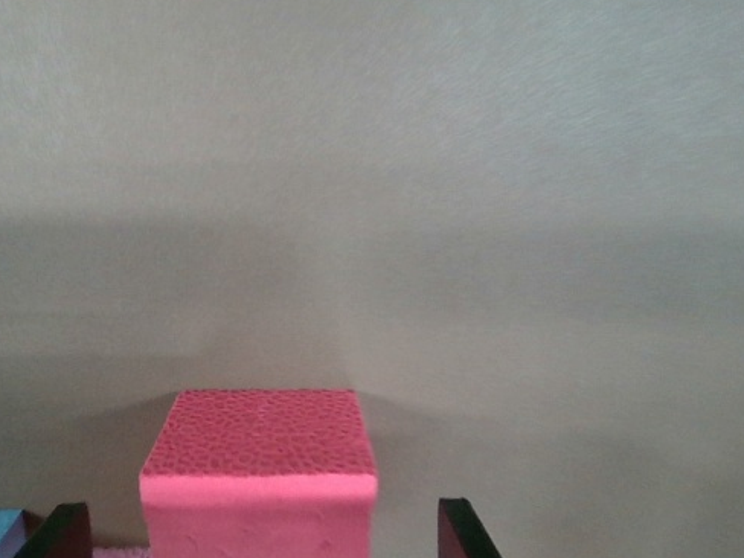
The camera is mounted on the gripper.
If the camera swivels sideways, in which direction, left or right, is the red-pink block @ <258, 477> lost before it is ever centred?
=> Right
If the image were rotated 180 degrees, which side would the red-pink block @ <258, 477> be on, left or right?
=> Right
